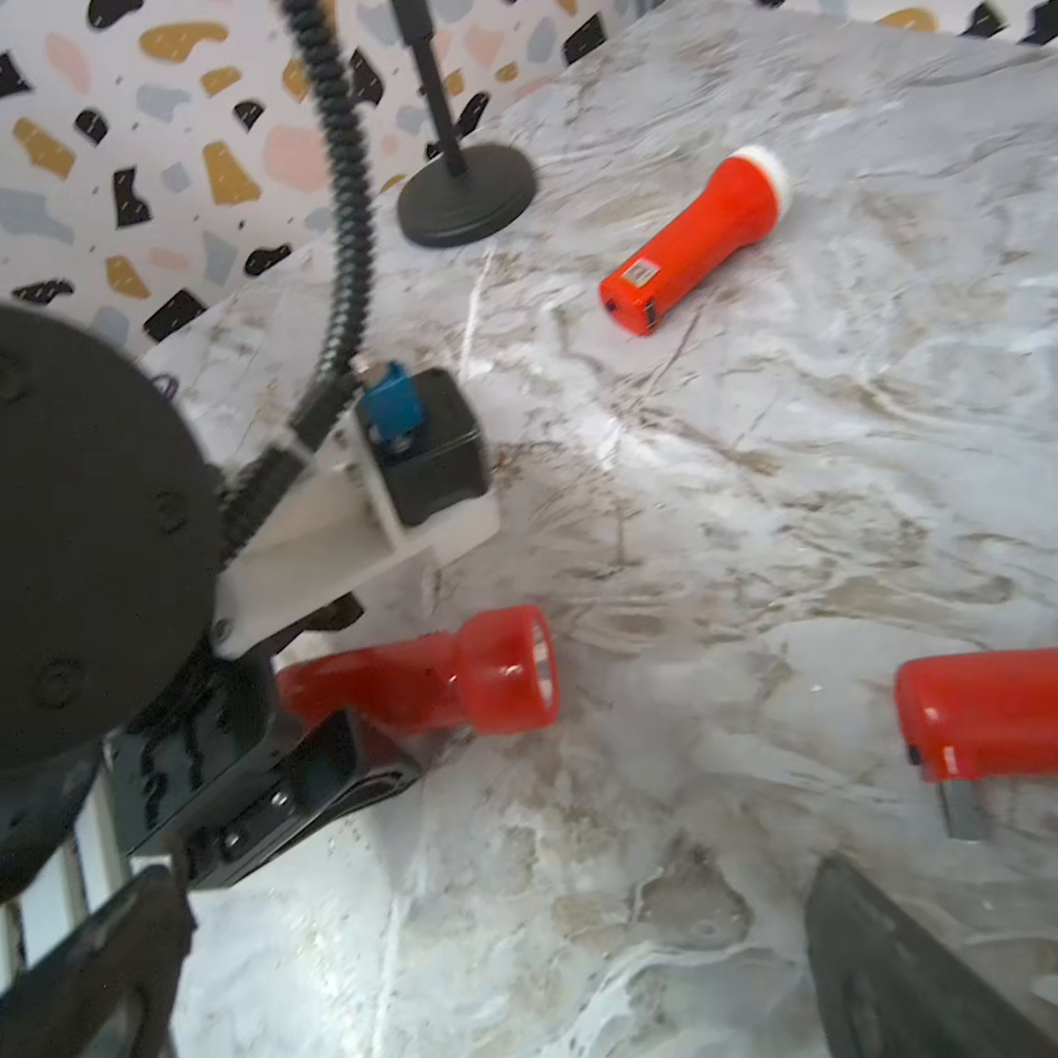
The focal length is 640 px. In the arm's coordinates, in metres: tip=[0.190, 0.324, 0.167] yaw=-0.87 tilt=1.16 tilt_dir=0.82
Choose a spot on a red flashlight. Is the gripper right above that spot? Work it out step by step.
Red flashlight: at (739, 206)
Going straight down, the gripper lands at: (619, 1001)
Offset right in the image ≈ 0.114 m
Offset up in the image ≈ 0.345 m
Image right, in the arm's axes = (cos(yaw), sin(yaw)) = (cos(-0.87), sin(-0.87)) = (0.645, -0.764)
Image up, in the arm's axes = (-sin(yaw), cos(yaw)) = (0.764, 0.645)
Move = offset right × image right + offset up × image up = 0.114 × (0.645, -0.764) + 0.345 × (0.764, 0.645) = (0.337, 0.135) m
New position = tip + move = (0.190, 0.324) + (0.337, 0.135) = (0.527, 0.459) m
Length of the move = √(0.337² + 0.135²) = 0.363 m
Lined up (within 0.02 m)? 0.363 ≥ 0.02, so no
